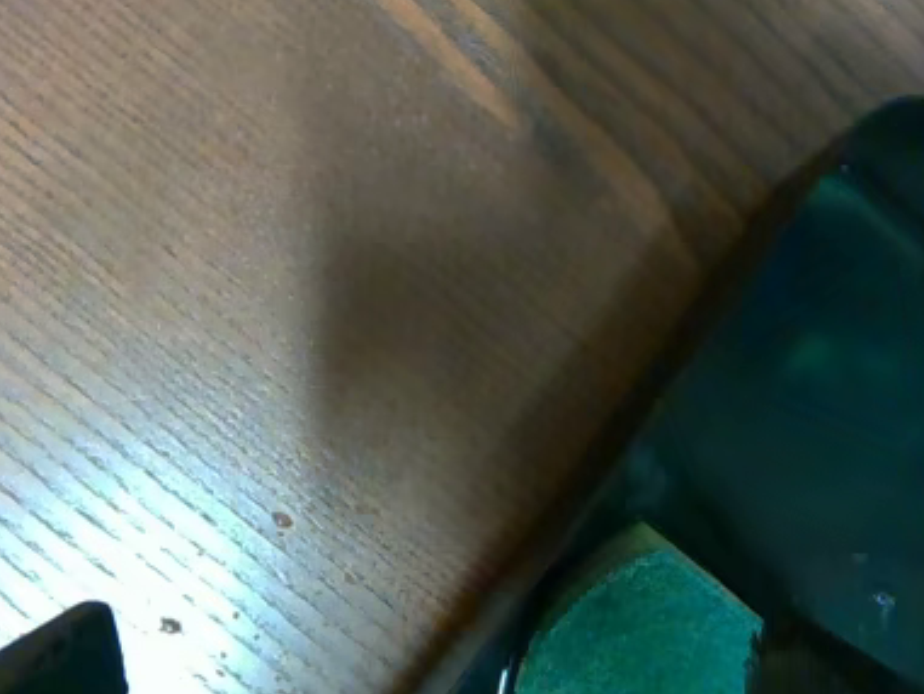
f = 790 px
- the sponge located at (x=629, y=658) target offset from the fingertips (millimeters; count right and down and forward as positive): [45, 68, 64]
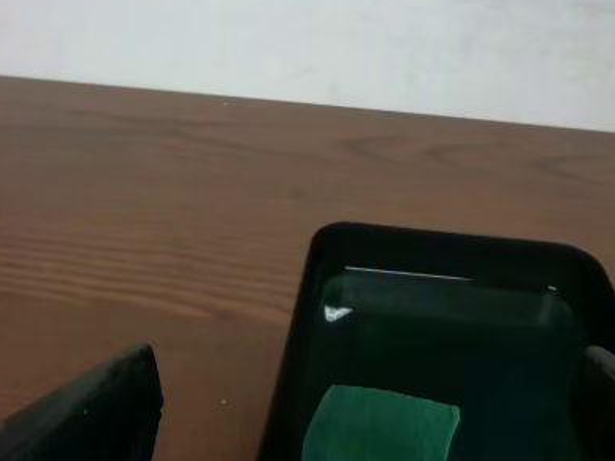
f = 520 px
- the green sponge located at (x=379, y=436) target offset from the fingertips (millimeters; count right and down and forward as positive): [7, 125, 85]
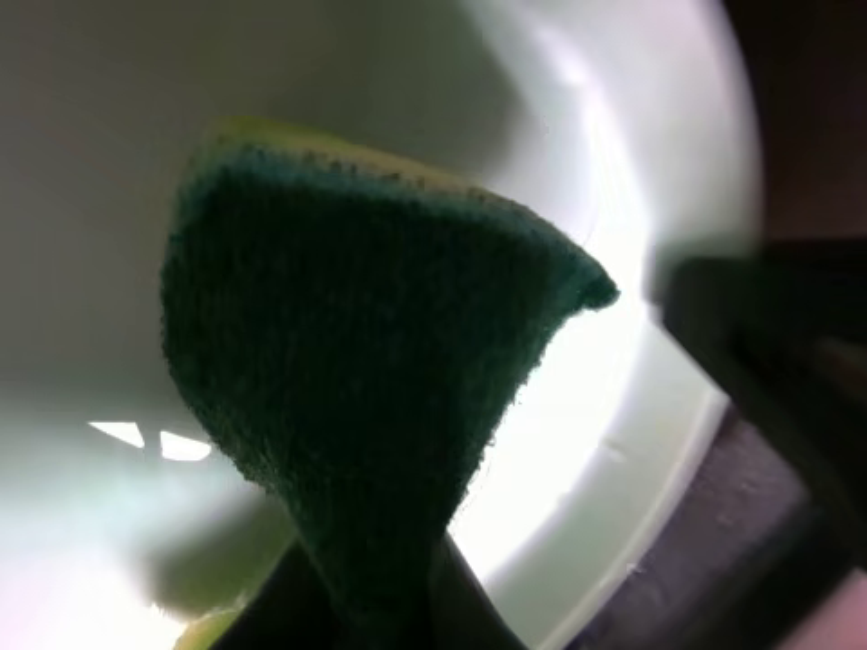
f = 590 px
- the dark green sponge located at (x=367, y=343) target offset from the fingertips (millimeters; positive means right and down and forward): [1, -42, -13]
